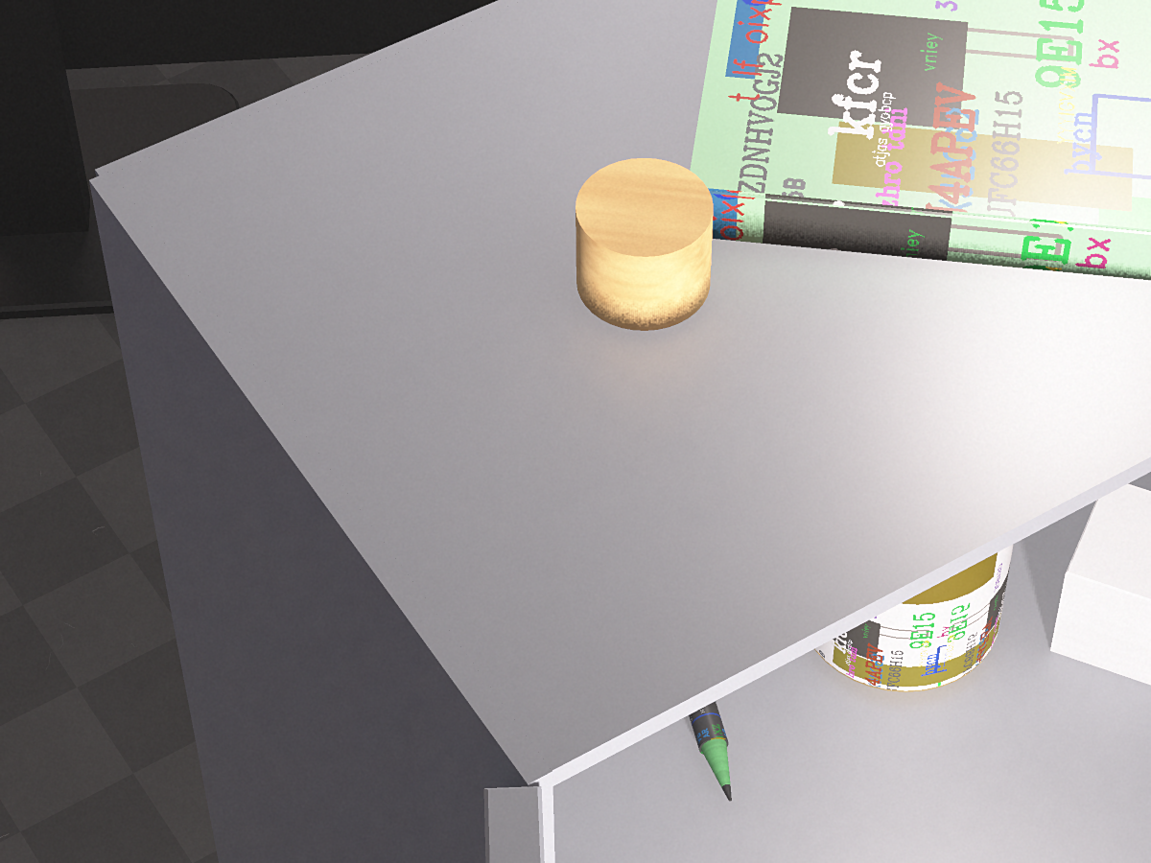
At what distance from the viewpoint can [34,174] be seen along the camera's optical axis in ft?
5.21

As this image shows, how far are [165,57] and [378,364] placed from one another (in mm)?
797

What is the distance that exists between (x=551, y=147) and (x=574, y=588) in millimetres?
160

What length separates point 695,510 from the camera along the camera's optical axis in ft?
2.53

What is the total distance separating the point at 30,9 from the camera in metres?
1.50

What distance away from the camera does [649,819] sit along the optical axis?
1.04 metres

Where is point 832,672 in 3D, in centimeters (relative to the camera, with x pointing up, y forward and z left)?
(-8.8, 108.3, -9.4)

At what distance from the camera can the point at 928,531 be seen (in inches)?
30.16

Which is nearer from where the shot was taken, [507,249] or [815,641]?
[815,641]

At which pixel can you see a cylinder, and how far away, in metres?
(644, 244), 0.792 metres

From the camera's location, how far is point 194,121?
1677 mm

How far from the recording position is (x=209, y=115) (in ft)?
5.51

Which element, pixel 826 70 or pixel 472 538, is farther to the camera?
pixel 826 70

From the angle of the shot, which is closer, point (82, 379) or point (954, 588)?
point (954, 588)

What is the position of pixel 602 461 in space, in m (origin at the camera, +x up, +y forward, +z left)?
(-0.008, 0.782, -0.007)

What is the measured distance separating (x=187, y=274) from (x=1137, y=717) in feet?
1.38

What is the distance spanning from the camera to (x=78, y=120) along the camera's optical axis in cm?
167.8

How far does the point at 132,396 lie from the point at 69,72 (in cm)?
83.7
